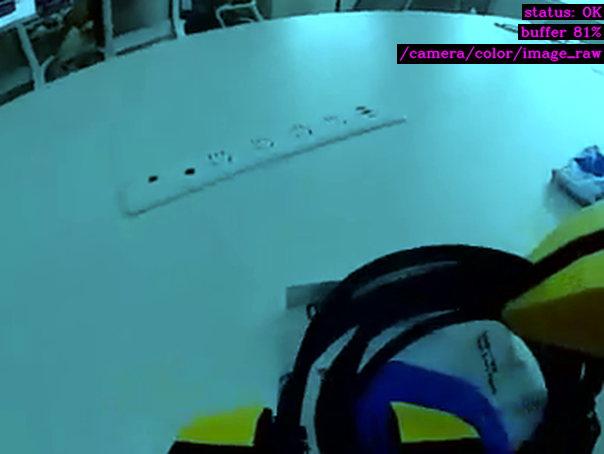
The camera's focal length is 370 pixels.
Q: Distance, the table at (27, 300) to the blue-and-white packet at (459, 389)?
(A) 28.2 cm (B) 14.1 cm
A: A
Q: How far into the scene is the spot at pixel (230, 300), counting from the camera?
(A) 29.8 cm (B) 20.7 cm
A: B
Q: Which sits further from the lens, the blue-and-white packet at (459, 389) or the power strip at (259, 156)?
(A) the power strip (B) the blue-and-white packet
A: A
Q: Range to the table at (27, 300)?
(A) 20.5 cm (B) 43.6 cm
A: A
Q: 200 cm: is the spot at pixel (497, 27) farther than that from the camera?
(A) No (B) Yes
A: A
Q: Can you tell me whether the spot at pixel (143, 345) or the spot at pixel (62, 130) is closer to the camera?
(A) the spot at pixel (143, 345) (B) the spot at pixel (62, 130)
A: A
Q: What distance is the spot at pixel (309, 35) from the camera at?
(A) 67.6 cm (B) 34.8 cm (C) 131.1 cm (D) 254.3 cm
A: A
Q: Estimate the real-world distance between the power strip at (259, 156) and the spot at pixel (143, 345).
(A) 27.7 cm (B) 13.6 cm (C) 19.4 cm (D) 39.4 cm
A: C
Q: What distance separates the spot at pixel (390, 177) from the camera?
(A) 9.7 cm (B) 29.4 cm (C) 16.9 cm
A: B
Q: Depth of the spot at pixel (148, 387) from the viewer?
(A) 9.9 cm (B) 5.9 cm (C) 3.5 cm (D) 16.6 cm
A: D
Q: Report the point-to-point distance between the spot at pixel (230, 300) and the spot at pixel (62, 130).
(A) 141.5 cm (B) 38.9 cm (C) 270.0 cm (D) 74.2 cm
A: B
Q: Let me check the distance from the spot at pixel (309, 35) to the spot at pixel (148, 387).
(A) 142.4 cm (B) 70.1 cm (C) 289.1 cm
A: B
